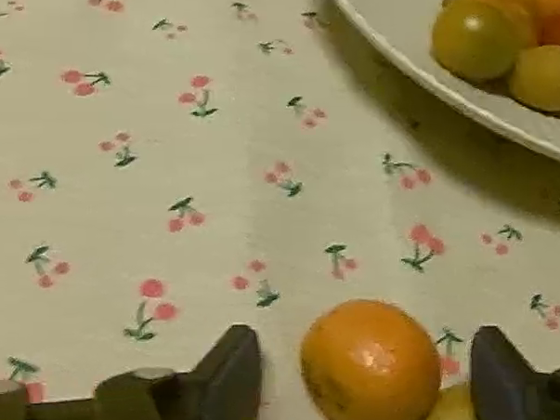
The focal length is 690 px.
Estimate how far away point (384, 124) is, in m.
0.241
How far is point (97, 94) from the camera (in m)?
0.217
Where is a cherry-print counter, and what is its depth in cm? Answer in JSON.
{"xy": [3, 132], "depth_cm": 19.6}
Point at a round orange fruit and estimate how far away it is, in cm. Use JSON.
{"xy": [370, 367], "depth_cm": 15.0}
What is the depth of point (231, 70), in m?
0.236
